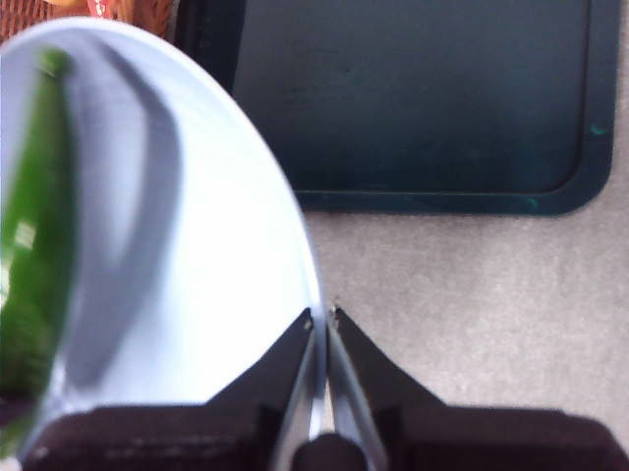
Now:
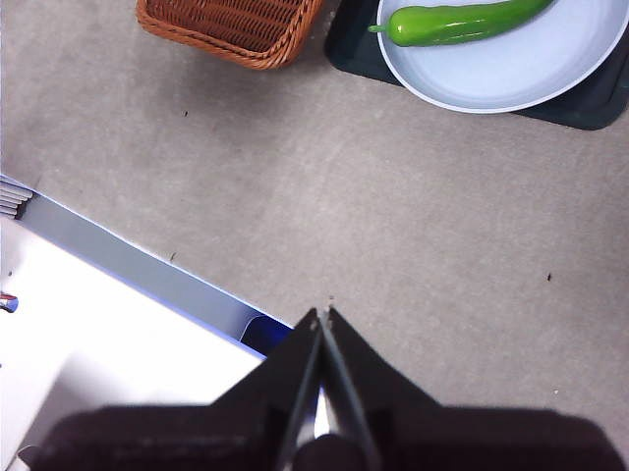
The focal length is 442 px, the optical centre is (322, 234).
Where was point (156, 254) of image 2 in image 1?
out of view
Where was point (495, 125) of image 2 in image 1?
[415, 240]
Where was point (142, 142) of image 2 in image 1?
hidden
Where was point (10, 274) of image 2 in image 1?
out of view
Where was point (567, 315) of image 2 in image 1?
out of view
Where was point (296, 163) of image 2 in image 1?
hidden
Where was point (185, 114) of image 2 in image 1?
hidden
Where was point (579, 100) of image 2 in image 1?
[528, 174]
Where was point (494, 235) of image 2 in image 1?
hidden
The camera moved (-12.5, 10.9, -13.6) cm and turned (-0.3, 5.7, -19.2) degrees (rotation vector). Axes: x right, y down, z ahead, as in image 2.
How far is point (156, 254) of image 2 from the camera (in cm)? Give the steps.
Same point in image 1: out of view, so can't triangulate
Depth by eye ≈ 46.1 cm
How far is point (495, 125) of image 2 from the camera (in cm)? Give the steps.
Same point in image 1: (415, 240)
Lens distortion: small
Without the rotation = (415, 240) rotated by (0.3, -5.7, 19.2) degrees = (364, 260)
Shift in y = 260 - 125 = 135 px
Pixels from centre = 260 - 234 = 26 px
Depth = (focal length × move down - pixels from centre × move ahead) / shift = (442 × 10.9 - 26 × (-13.6)) / 135 = (4817.8 - (-353.6)) / 135 = 5171.4 / 135 = 38.3 cm
